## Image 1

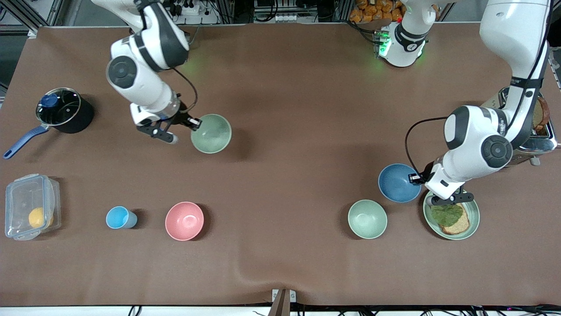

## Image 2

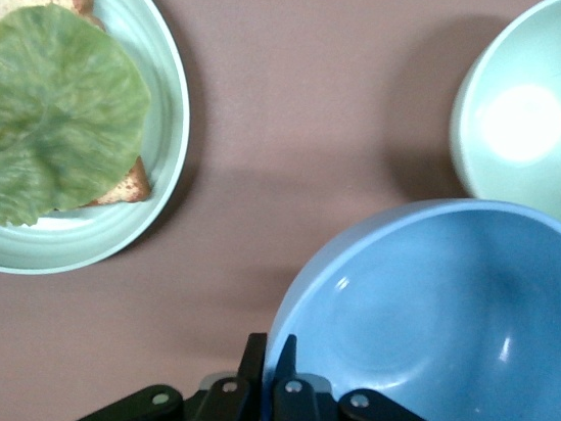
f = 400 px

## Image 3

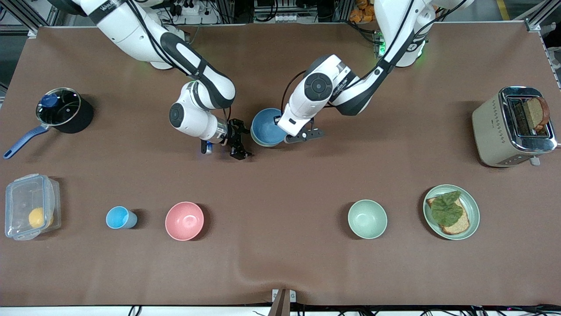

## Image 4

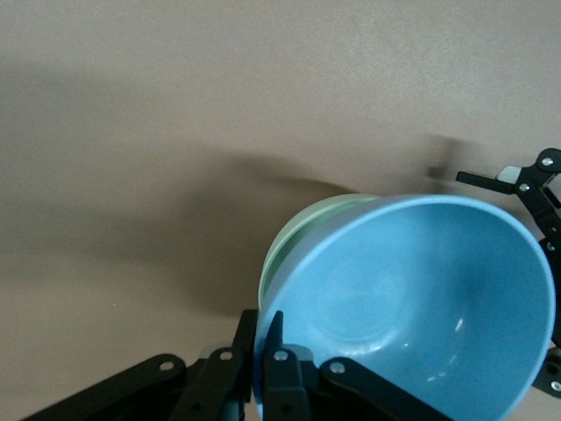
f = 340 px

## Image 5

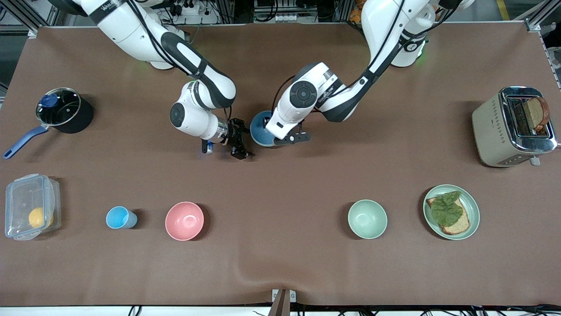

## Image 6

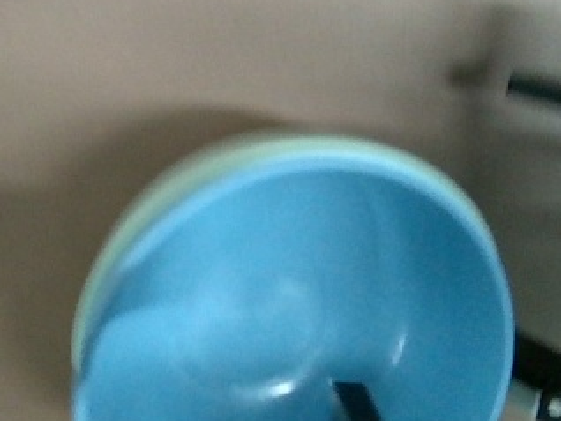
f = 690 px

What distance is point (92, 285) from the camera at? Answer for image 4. 25.7 cm
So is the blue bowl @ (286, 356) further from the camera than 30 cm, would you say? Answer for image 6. no
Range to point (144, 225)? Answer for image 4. 24.5 cm
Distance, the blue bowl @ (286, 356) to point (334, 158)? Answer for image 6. 9.2 cm
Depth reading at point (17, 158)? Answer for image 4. 21.6 cm
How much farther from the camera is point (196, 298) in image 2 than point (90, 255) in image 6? 3.9 cm
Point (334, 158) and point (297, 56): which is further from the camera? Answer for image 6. point (297, 56)
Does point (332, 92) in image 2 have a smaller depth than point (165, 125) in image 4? no
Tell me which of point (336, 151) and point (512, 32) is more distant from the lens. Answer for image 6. point (512, 32)
